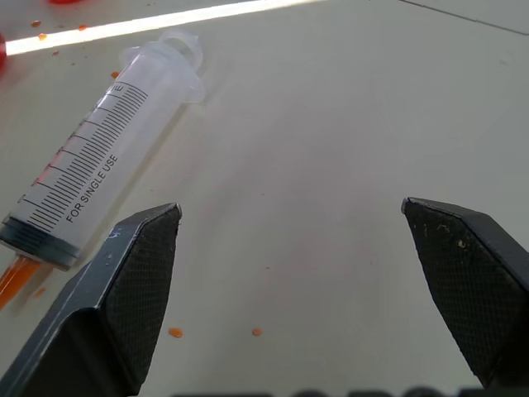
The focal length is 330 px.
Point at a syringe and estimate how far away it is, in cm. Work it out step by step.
Pixel: (55, 218)
Edge pixels: (63, 146), (120, 190)
Size in the image = √((120 - 63)² + (190 - 146)²) = 72 px
Physical size ≈ 3.7 cm
Distance = focal length × physical size / size in the image = 330 × 3.7 / 72 = 17.0 cm
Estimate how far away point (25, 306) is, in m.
0.165
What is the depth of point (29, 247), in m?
0.155
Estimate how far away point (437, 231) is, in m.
0.084
